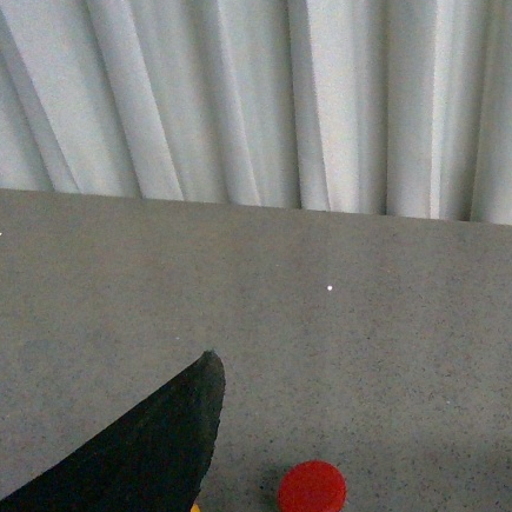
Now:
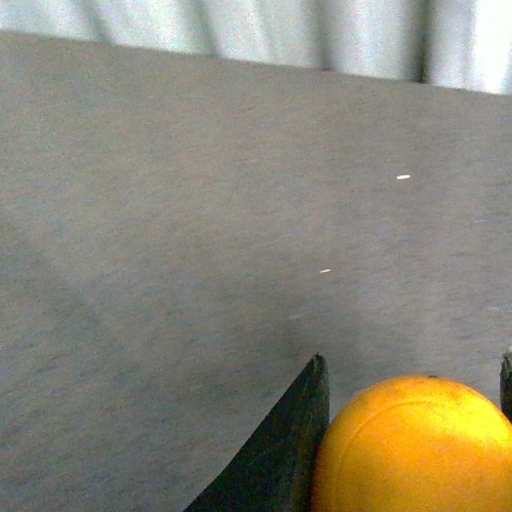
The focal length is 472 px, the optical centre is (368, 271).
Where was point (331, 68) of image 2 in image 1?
[231, 203]
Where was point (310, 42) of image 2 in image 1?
[214, 185]
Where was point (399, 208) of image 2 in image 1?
[273, 286]
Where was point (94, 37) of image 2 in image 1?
[39, 186]
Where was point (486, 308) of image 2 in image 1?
[328, 338]
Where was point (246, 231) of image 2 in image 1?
[158, 306]
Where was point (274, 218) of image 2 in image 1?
[180, 297]
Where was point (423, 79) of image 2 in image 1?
[299, 207]
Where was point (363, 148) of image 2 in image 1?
[250, 252]
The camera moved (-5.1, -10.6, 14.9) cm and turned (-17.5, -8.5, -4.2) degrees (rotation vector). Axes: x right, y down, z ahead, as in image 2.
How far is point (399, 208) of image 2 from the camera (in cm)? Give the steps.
Match in image 1: (273, 286)
Lens distortion: small
Corrected for the turn = (273, 286) rotated by (17.5, 8.5, 4.2) degrees = (347, 135)
Disparity in y = 135 − 208 = -73 px
Pixels from centre = 135 − 271 = -136 px
Depth = (focal length × move down − pixels from centre × move ahead) / disparity = (472 × (-10.6) − (-136) × 14.9) / (-73) = (-5003.2 − (-2026.4)) / (-73) = -2976.8 / (-73) = 40.8 cm
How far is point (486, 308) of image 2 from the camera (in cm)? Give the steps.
Match in image 1: (328, 338)
Lens distortion: small
Corrected for the turn = (328, 338) rotated by (17.5, 8.5, 4.2) degrees = (399, 192)
Disparity in y = 192 − 308 = -116 px
Pixels from centre = 192 − 271 = -79 px
Depth = (focal length × move down − pixels from centre × move ahead) / disparity = (472 × (-10.6) − (-79) × 14.9) / (-116) = (-5003.2 − (-1177.1)) / (-116) = -3826.1 / (-116) = 33.0 cm
